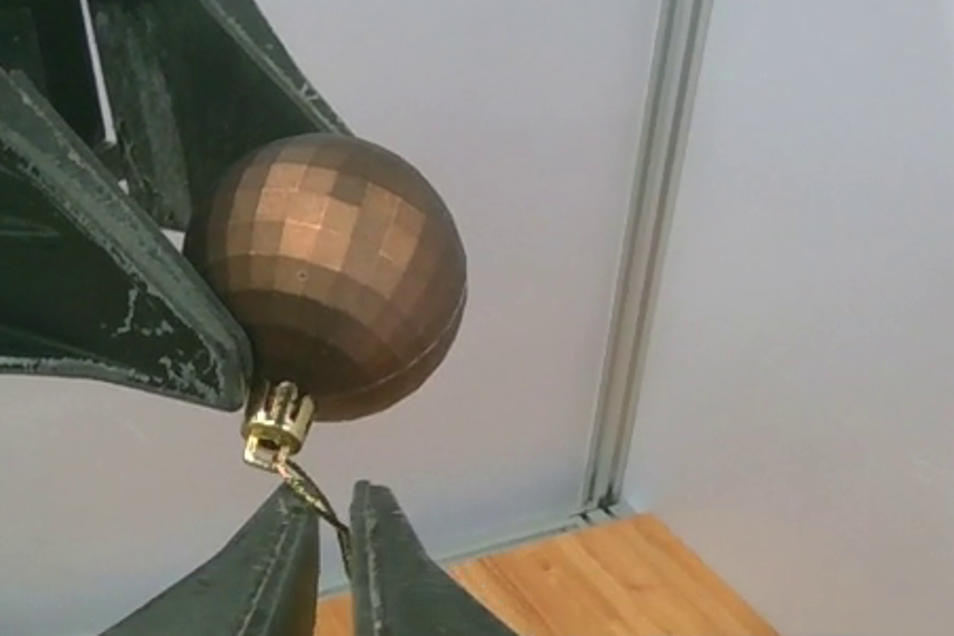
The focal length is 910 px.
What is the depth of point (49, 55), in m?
0.192
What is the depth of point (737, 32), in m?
0.750
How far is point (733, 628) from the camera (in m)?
0.835
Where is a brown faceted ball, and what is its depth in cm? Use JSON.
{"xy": [326, 254], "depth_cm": 13.2}
